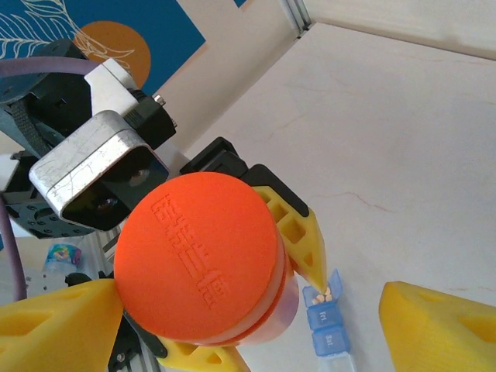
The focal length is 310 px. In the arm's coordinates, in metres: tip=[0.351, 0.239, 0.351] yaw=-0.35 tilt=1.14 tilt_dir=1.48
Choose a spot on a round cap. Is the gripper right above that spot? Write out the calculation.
Round cap: at (195, 263)
Where the gripper would land: (250, 294)
Offset right in the picture ≈ -0.006 m
Offset up in the picture ≈ 0.005 m
Picture right, in the arm's axes = (cos(yaw), sin(yaw)) = (cos(-0.35), sin(-0.35)) = (0.939, -0.343)
Picture up, in the arm's axes = (-sin(yaw), cos(yaw)) = (0.343, 0.939)
Move = offset right × picture right + offset up × picture up = -0.006 × (0.939, -0.343) + 0.005 × (0.343, 0.939) = (-0.004, 0.007) m
Target = tip + move = (0.351, 0.239) + (-0.004, 0.007) = (0.347, 0.246) m
Distance to move = √((-0.004)² + 0.007²) = 0.008 m
Lined up (within 0.02 m)? 0.008 < 0.02, so yes
